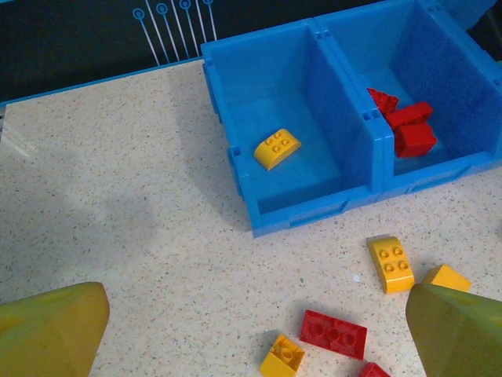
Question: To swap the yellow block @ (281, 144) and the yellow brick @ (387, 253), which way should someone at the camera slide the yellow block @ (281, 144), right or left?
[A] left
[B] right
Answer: [B]

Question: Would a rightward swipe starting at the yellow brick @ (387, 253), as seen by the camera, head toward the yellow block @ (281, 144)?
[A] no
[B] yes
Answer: [A]

